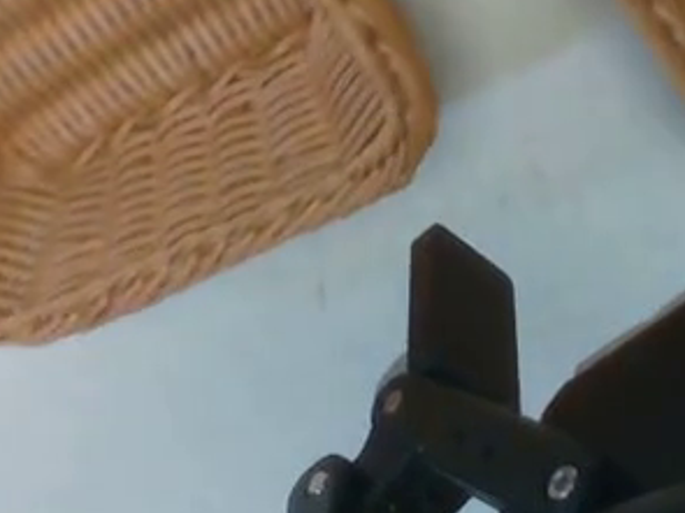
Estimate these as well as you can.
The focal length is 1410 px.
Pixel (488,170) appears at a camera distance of 0.48 m.
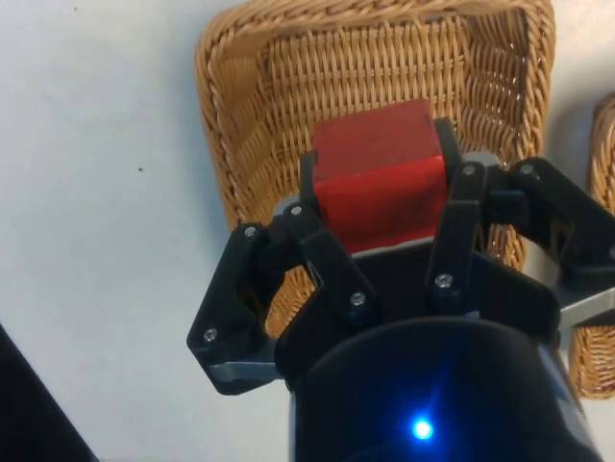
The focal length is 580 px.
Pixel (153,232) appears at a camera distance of 0.46 m.
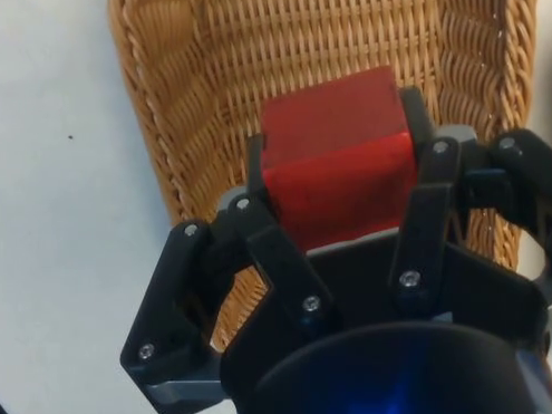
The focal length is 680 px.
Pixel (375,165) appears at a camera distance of 0.18 m.
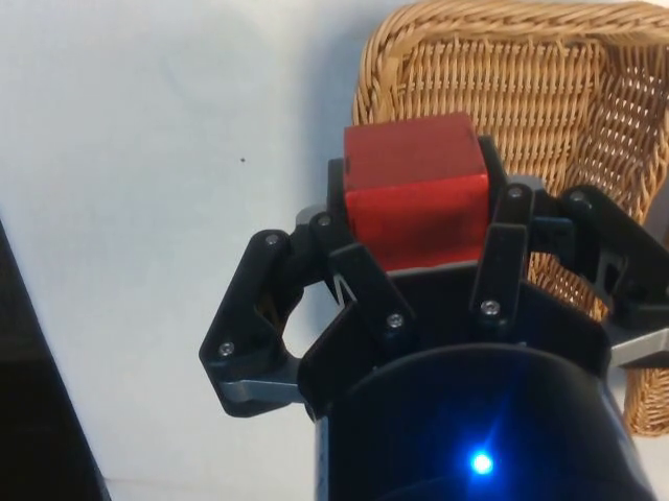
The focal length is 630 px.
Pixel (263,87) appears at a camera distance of 0.40 m.
